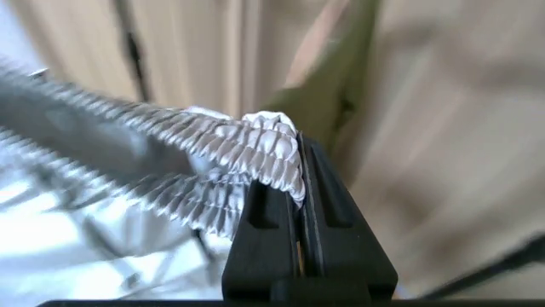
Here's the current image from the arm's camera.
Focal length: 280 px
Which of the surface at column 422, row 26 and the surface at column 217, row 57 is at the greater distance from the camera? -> The surface at column 217, row 57 is further.
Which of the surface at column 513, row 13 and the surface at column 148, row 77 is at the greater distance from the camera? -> The surface at column 148, row 77 is further.
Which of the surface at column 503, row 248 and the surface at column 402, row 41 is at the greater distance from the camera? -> The surface at column 503, row 248 is further.
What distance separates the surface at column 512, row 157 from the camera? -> Around 51.6 cm.
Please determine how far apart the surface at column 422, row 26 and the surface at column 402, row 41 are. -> I'd say 3.6 cm.
